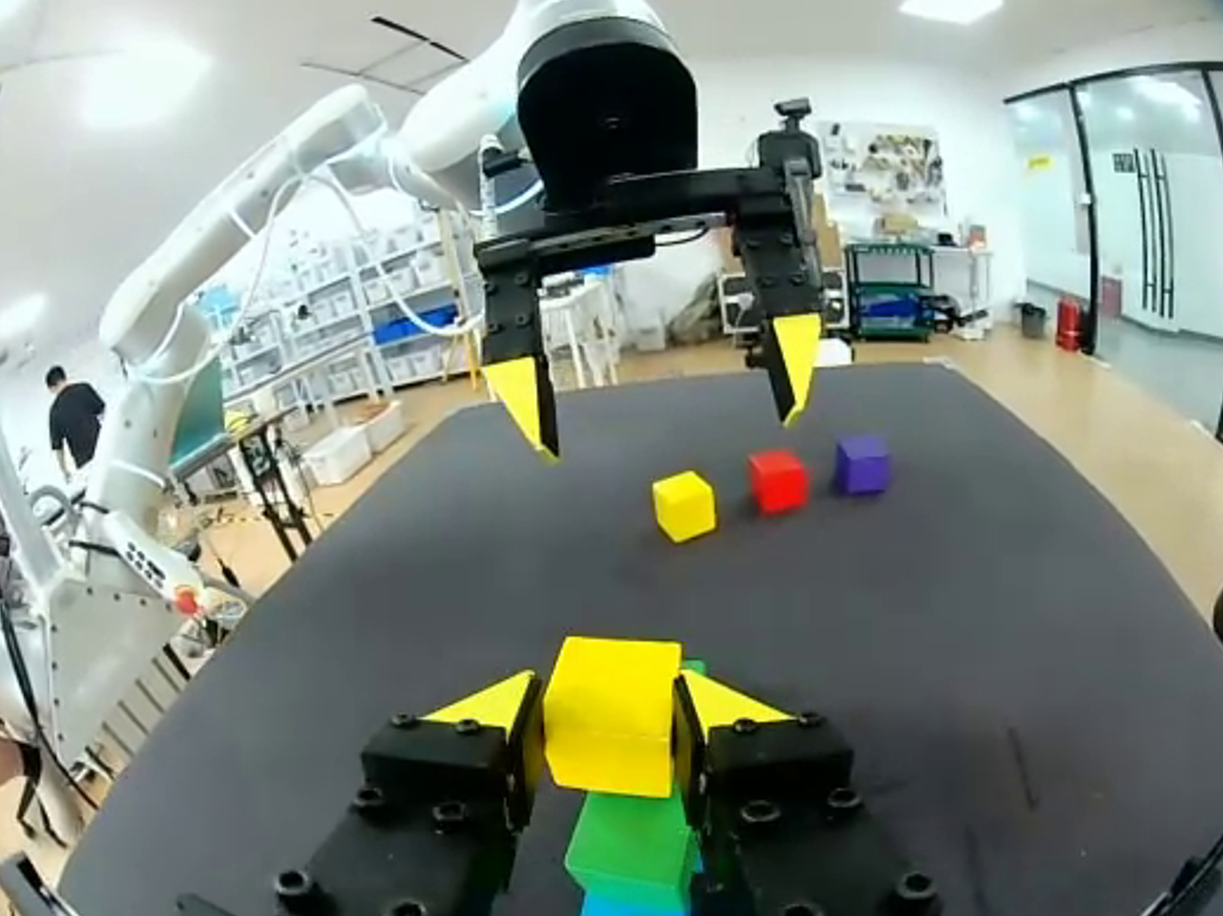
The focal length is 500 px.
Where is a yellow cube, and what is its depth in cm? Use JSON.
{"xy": [682, 500], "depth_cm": 31.1}
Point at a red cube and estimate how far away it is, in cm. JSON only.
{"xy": [781, 484], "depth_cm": 32.3}
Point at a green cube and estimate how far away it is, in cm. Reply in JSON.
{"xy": [635, 850], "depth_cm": 10.2}
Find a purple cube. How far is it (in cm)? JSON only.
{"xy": [864, 453], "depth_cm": 32.2}
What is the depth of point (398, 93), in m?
2.687
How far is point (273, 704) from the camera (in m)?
0.230
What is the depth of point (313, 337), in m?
4.417
